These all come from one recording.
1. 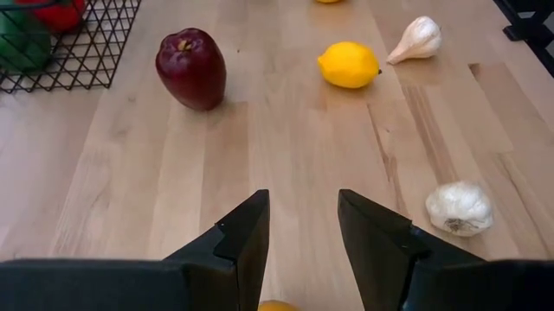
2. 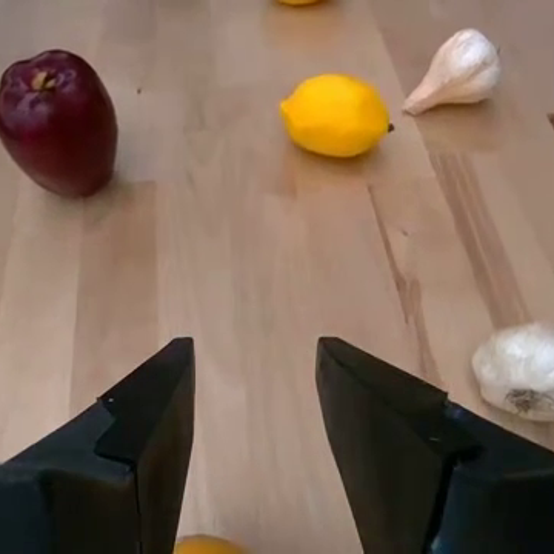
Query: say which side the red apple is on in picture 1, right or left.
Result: left
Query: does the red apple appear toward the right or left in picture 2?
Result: left
